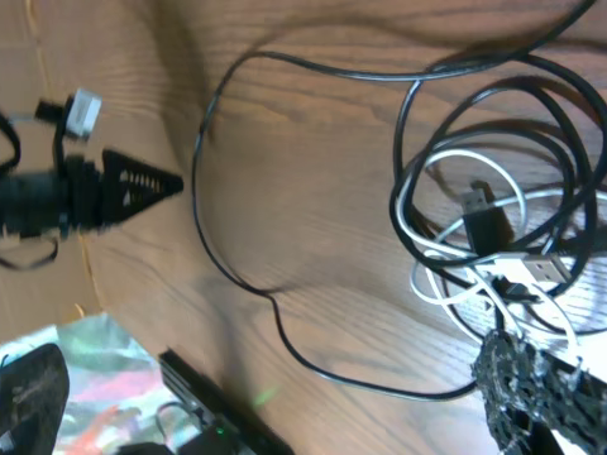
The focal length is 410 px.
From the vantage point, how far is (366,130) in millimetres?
285

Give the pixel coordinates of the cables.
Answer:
[482,225]

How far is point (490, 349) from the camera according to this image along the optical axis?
0.10 metres

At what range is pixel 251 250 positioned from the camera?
1.379ft

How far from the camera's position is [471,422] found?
0.29 m

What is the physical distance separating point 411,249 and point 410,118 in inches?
3.29

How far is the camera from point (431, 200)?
0.27 meters

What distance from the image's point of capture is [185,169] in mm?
469

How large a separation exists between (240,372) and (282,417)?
0.256 ft

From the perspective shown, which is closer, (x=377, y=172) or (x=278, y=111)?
(x=377, y=172)

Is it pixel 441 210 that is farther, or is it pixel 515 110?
pixel 441 210

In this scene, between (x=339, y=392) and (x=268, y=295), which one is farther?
(x=268, y=295)

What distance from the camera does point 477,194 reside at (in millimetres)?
245

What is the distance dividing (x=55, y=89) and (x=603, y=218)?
83.9 centimetres

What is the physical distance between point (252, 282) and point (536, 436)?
1.193 feet

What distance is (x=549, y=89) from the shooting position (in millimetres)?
207

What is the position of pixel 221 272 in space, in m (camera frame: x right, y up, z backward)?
(-0.096, -0.053, -0.475)

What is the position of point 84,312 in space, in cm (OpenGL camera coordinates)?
(-51.4, -20.1, -91.2)
